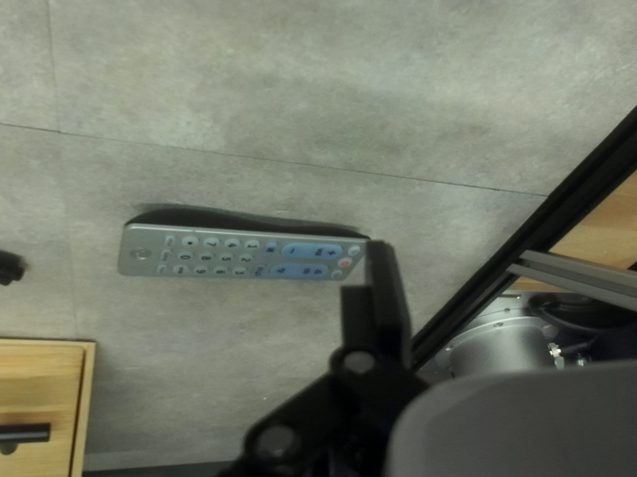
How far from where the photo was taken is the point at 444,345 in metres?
0.523

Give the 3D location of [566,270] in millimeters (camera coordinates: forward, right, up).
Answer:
(345, 163, -21)

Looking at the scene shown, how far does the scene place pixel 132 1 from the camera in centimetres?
22.1

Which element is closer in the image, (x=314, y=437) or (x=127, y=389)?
(x=314, y=437)

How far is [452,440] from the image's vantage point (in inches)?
2.93

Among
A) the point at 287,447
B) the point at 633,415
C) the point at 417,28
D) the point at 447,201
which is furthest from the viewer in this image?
the point at 447,201

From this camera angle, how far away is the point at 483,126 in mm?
301

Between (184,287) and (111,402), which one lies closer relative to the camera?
(184,287)

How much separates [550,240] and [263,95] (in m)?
0.231

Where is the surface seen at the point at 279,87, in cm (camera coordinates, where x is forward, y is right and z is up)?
(26.3, -1.8, 7.2)

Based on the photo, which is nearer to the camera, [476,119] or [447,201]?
[476,119]

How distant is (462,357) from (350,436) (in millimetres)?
432

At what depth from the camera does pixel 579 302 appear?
1.538ft

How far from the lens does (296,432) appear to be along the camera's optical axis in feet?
0.324

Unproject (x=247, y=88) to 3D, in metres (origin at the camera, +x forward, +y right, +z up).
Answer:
(0.261, -0.034, 0.071)

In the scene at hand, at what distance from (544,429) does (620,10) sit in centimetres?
24.8

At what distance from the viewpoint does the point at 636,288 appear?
29.4cm

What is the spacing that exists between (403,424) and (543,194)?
31.8cm

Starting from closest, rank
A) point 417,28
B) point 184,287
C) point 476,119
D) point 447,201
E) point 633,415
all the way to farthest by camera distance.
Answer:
point 633,415
point 417,28
point 476,119
point 447,201
point 184,287

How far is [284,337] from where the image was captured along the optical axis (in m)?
0.486

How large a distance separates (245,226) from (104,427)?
15.76 inches

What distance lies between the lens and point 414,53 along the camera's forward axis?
0.838 feet

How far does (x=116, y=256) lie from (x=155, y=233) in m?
0.074
